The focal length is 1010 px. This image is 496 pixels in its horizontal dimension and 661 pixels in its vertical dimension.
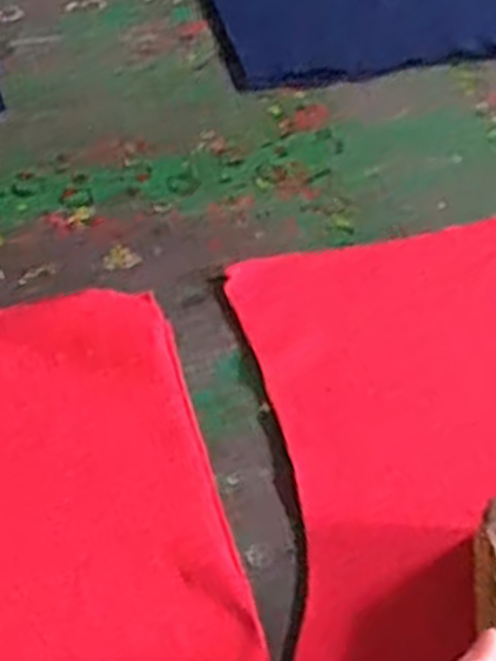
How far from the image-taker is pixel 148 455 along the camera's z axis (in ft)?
2.098

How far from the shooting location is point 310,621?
23.04 inches

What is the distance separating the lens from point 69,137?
2.673 feet

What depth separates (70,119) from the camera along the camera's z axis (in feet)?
2.721

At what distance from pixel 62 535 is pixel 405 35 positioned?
1.857ft

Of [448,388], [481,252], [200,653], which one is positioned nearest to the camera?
[200,653]

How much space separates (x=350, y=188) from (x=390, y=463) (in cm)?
25.1

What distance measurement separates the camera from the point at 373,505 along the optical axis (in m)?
0.636

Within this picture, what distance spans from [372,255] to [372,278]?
0.020 m

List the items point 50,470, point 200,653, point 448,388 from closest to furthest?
point 200,653
point 50,470
point 448,388

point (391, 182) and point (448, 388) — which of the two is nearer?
point (448, 388)

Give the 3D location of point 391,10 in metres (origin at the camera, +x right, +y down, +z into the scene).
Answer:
(0.130, -0.289, 0.956)

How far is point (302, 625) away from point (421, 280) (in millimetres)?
294

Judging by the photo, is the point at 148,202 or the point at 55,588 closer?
the point at 55,588

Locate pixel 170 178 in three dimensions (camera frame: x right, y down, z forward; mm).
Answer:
(-61, -117, 800)

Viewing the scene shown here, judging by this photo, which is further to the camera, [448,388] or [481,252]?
[481,252]

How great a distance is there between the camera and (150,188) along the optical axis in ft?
2.602

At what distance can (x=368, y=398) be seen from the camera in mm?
693

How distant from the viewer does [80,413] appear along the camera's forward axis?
0.653m

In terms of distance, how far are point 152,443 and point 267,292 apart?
15.4 centimetres

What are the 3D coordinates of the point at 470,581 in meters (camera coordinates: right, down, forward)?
(0.126, 0.143, 0.572)

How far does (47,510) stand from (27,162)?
305mm

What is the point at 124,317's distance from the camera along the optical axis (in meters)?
0.695
